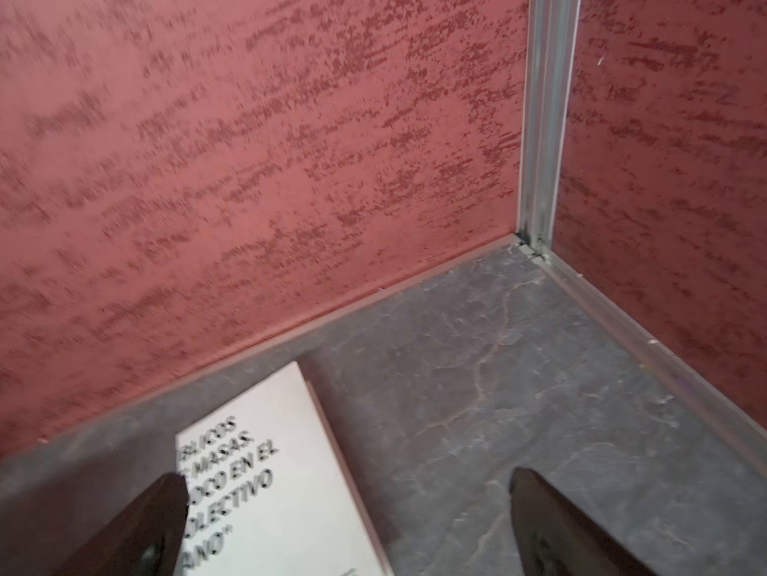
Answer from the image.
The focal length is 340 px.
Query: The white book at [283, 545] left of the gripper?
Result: yes
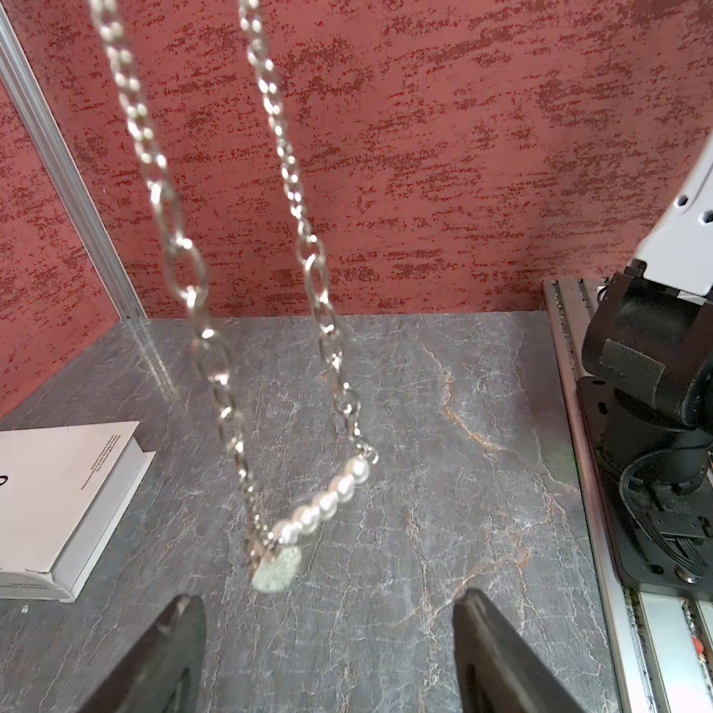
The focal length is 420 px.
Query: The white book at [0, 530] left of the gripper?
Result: yes
